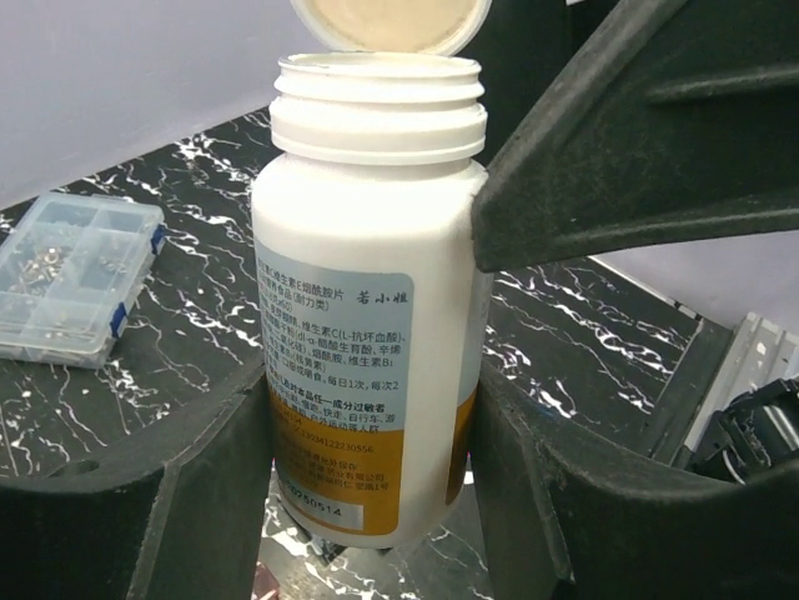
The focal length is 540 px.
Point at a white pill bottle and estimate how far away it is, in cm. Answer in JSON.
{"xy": [372, 286], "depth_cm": 9.1}
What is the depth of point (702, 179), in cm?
8.8
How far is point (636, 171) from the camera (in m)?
0.09
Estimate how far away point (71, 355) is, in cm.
49.1
